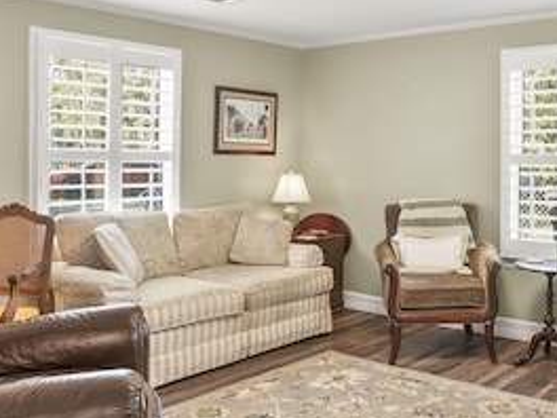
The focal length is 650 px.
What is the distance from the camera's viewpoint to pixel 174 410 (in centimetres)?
359

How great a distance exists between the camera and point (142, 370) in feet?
8.56

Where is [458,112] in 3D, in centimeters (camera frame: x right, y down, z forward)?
(141, -74, 490)

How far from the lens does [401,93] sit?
17.2 feet

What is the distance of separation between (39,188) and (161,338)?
1.37 m

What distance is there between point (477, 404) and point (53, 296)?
8.06 ft

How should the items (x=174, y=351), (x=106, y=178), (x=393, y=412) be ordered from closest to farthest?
(x=393, y=412) → (x=174, y=351) → (x=106, y=178)

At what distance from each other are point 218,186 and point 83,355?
305cm

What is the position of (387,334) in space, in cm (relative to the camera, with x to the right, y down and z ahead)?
(83, 94, 489)

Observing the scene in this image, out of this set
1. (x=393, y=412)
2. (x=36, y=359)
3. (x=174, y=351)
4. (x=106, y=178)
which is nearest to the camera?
(x=36, y=359)

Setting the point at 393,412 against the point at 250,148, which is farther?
the point at 250,148

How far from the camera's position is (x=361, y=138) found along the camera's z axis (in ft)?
18.2

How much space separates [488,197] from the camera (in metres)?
4.76

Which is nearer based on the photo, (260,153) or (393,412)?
(393,412)

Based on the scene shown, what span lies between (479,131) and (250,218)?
1.88 m

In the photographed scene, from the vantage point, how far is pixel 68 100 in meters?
4.65

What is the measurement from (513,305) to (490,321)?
0.74m

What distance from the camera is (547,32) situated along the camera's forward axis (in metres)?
4.37

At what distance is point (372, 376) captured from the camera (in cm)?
395

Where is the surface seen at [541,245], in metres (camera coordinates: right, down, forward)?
(1.90, 0.27, 4.49)

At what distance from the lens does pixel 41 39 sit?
451cm

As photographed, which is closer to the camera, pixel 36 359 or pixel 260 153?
pixel 36 359

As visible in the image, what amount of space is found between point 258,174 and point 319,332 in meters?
1.55
